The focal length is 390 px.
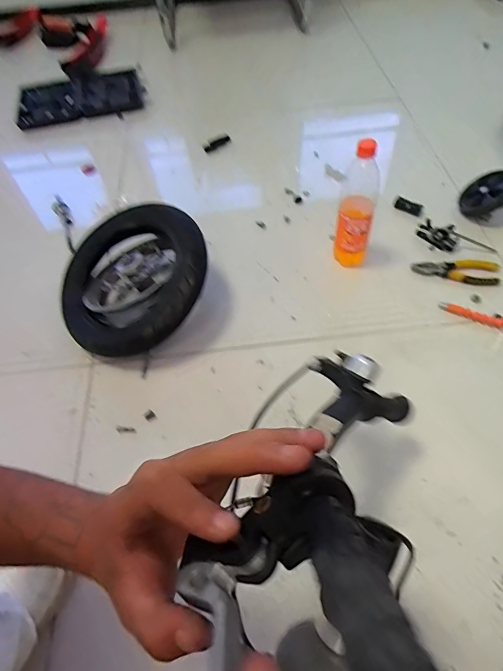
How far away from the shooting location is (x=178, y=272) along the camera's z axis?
2.194ft

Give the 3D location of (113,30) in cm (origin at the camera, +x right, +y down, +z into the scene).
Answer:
(-56.6, -125.2, 161.8)

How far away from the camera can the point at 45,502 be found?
0.287 m

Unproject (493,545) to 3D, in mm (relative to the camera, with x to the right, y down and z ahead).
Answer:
(319, 276, 519)

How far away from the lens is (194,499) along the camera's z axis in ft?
0.560

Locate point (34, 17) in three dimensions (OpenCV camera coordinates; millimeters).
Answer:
(-881, -1290, 1598)

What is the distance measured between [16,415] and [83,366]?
135 mm

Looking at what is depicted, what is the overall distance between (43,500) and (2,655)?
8.07 inches

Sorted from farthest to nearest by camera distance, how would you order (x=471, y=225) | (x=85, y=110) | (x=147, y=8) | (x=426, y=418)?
1. (x=147, y=8)
2. (x=85, y=110)
3. (x=471, y=225)
4. (x=426, y=418)

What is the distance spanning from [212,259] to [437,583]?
660 mm

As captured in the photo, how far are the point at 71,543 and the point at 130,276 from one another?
1.723ft

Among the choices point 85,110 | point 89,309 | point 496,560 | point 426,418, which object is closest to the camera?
point 496,560

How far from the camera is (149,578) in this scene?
19.5 cm

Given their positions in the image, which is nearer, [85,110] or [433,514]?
[433,514]

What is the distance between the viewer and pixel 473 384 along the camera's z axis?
0.641 metres

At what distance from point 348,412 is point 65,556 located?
0.947ft

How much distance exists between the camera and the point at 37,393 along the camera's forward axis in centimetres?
68.7

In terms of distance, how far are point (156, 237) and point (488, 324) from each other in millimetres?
643

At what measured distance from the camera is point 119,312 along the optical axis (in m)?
0.679

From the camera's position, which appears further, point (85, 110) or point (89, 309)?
point (85, 110)

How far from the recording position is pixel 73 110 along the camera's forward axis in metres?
1.243

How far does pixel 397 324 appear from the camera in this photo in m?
0.724

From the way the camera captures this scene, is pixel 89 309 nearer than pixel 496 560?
No
